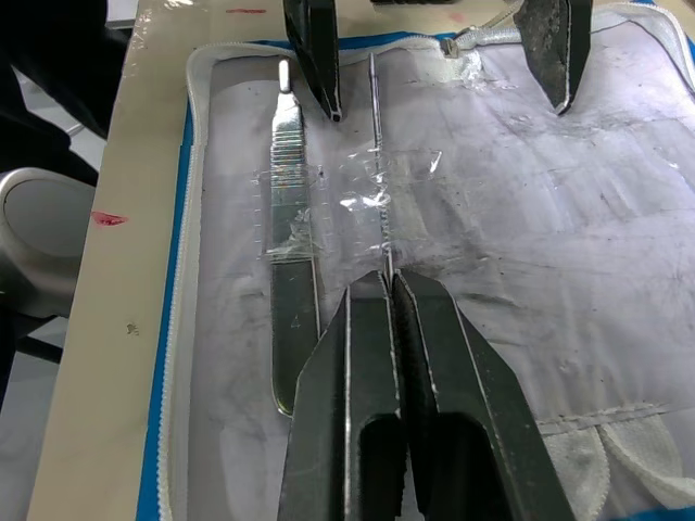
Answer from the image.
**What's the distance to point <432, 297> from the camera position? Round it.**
About 8 cm.

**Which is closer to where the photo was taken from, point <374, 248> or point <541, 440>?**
Point <541, 440>, it seems.

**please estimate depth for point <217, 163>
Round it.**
Its depth is about 13 cm.

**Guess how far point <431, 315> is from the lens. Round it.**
7 cm.

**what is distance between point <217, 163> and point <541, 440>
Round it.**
approx 11 cm

